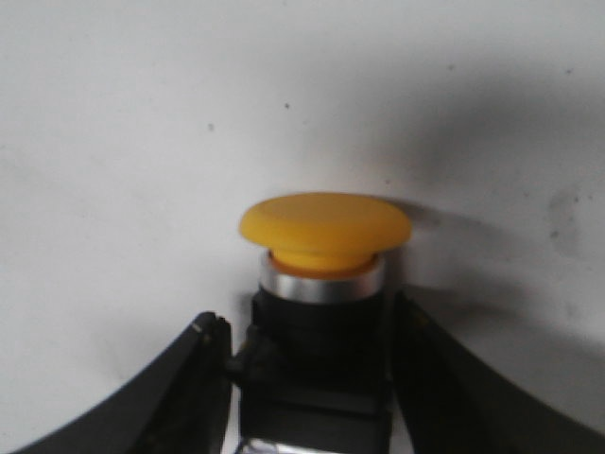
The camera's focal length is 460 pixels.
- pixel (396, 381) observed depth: 113 millimeters
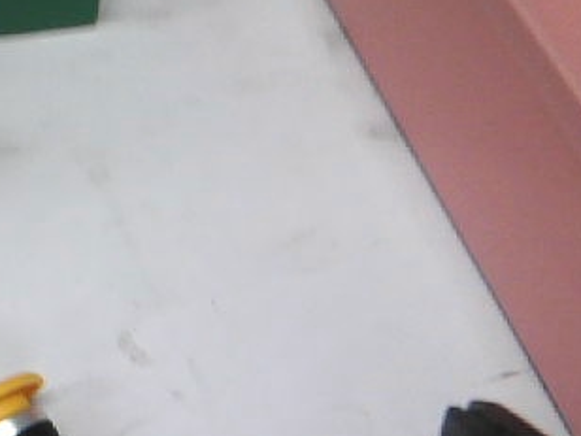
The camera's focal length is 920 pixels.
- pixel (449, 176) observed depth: 388 millimeters
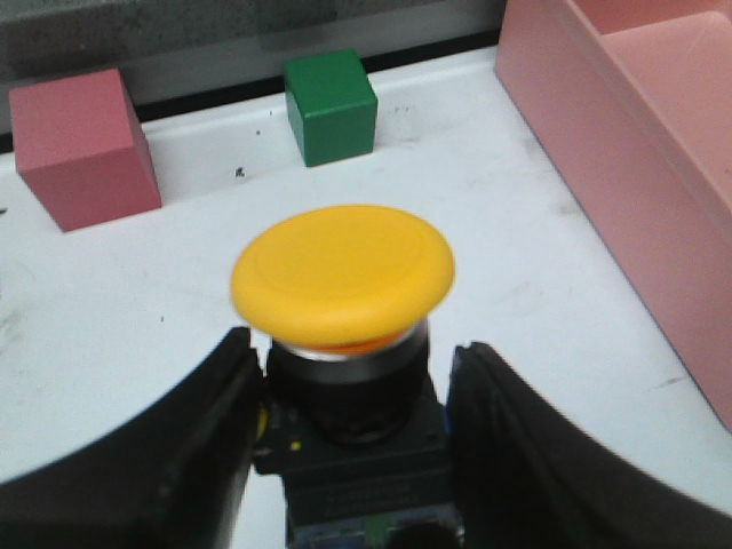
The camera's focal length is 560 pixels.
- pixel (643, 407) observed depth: 309 millimeters
